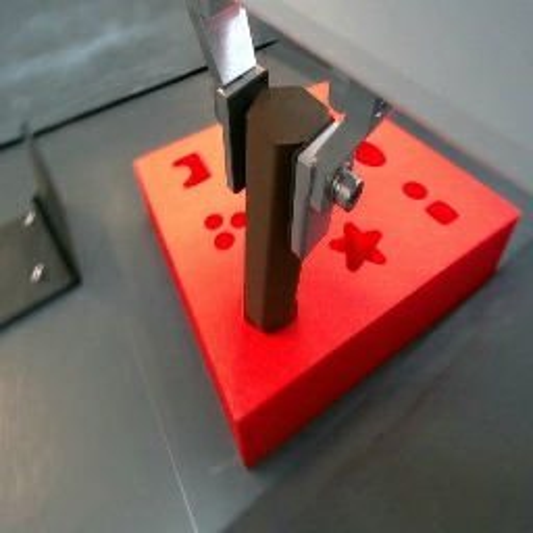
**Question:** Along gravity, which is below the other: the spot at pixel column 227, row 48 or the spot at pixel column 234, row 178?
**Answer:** Of the spot at pixel column 227, row 48 and the spot at pixel column 234, row 178, the spot at pixel column 234, row 178 is lower.

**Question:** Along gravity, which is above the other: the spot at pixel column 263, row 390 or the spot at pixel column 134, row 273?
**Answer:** The one that's higher is the spot at pixel column 263, row 390.

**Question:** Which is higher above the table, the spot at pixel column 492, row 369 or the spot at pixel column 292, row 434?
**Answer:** The one that's higher is the spot at pixel column 492, row 369.

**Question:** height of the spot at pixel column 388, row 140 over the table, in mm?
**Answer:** Relative to the table, the height of the spot at pixel column 388, row 140 is 49 millimetres.

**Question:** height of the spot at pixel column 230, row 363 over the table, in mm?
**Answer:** The spot at pixel column 230, row 363 is 49 millimetres above the table.

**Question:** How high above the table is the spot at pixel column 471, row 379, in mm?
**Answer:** Measured up from the table, the spot at pixel column 471, row 379 is at 49 millimetres.

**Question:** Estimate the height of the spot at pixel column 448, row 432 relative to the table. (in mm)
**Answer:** Relative to the table, the height of the spot at pixel column 448, row 432 is 57 millimetres.

